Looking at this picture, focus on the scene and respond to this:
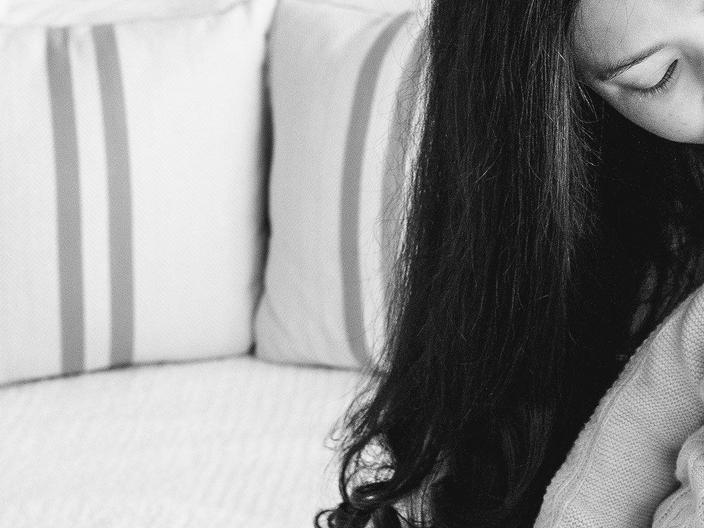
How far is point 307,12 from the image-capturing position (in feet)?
7.62

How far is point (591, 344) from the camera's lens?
1.13 m

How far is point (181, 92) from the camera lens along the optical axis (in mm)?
2308

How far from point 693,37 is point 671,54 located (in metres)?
0.02

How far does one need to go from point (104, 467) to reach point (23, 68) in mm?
644

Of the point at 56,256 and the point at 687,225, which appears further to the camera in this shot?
the point at 56,256

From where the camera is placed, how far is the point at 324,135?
223cm

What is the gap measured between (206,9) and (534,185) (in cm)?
153

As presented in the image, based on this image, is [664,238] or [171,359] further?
[171,359]

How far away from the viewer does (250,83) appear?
2332 mm

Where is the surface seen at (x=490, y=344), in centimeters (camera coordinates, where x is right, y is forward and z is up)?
(11, 111, -6)

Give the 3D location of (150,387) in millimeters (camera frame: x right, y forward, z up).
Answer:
(-310, 2339, -191)

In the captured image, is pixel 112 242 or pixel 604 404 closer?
pixel 604 404

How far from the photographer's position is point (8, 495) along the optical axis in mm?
2098

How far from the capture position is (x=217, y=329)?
236cm

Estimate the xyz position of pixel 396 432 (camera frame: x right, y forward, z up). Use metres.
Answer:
(0.04, 1.18, -0.13)

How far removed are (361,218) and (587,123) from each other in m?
1.13

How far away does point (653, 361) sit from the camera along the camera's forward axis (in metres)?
1.04

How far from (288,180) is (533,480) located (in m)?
1.22

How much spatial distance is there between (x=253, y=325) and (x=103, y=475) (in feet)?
1.27

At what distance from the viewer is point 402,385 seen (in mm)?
1169
